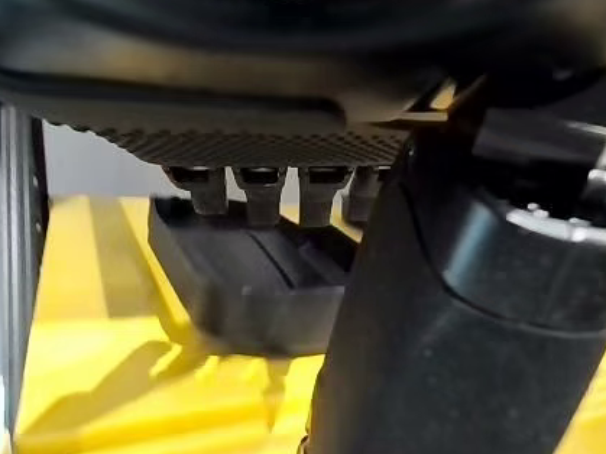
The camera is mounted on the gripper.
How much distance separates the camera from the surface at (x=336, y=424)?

approx. 2.9 in

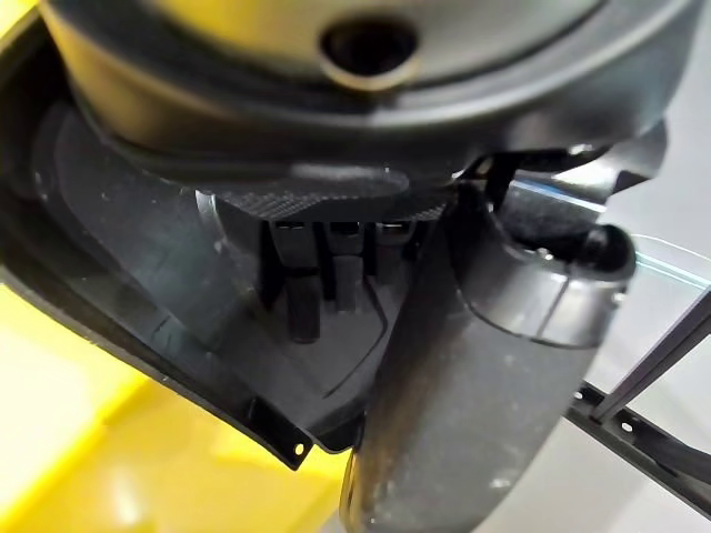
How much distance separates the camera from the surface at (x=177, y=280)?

approx. 4.5 in

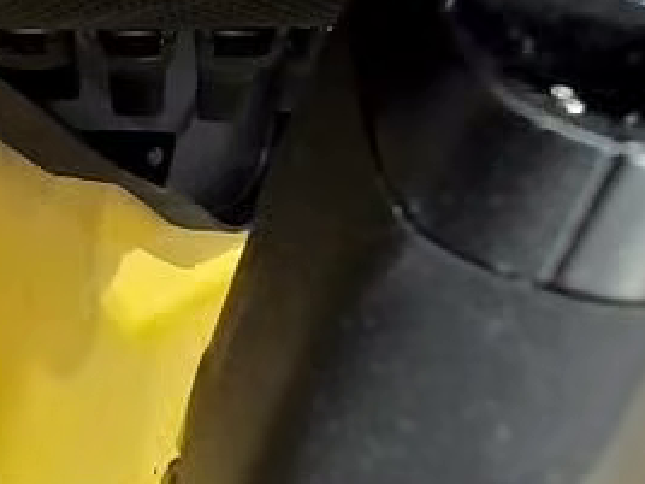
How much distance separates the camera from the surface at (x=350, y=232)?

approx. 2.5 in

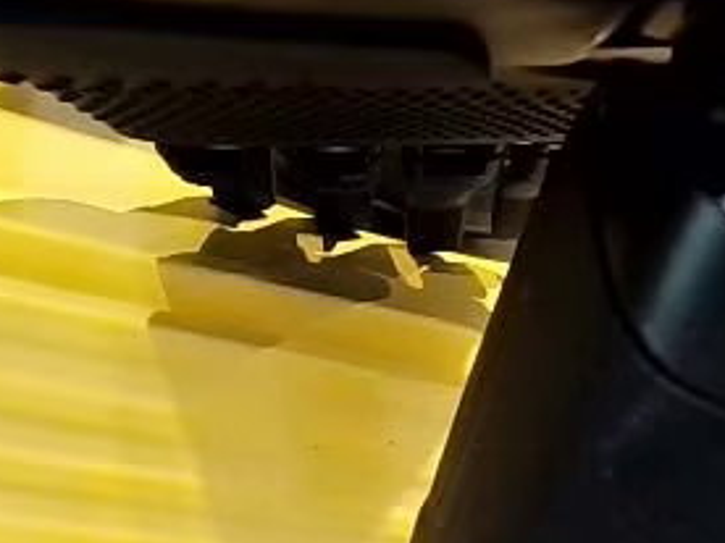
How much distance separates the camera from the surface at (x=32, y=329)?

approx. 4.6 in

